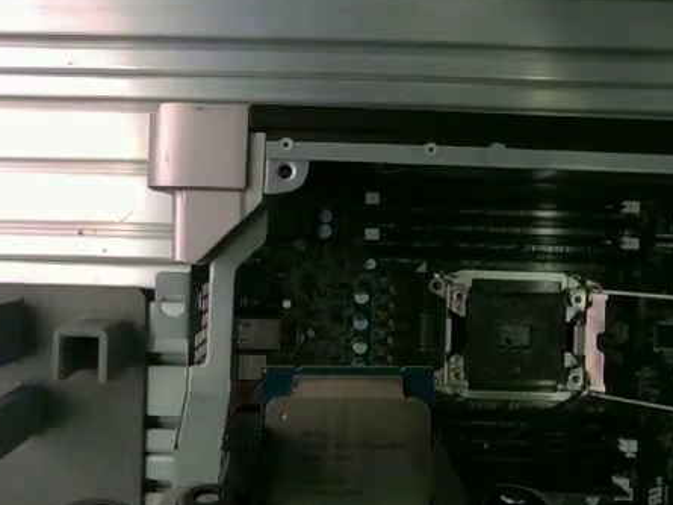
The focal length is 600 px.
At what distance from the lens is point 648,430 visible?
0.37 m

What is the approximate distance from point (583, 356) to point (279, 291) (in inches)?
7.09

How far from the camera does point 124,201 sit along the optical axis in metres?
0.37

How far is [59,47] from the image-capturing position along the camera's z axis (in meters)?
0.37

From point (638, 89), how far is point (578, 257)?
0.12 meters

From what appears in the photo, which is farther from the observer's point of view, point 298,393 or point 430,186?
point 430,186

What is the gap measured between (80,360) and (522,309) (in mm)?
260

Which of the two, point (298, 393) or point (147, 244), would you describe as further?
point (147, 244)

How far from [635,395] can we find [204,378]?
0.27 metres

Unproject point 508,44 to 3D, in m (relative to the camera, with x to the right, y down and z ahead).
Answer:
(0.110, -0.133, 0.379)

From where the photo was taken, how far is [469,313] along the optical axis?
358mm

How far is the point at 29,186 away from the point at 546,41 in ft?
1.12

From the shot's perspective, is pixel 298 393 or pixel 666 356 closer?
pixel 298 393

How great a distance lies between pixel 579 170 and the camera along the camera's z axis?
0.21m

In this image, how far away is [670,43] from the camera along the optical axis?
0.38 meters

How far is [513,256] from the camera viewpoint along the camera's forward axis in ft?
1.18

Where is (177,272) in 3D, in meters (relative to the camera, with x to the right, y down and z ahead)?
(-0.099, 0.013, 0.374)

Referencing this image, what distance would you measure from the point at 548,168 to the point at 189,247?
0.13 metres

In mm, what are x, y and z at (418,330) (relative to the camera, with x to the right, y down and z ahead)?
(48, 45, 358)

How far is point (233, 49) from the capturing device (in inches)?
14.61

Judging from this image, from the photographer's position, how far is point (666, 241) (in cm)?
36.4
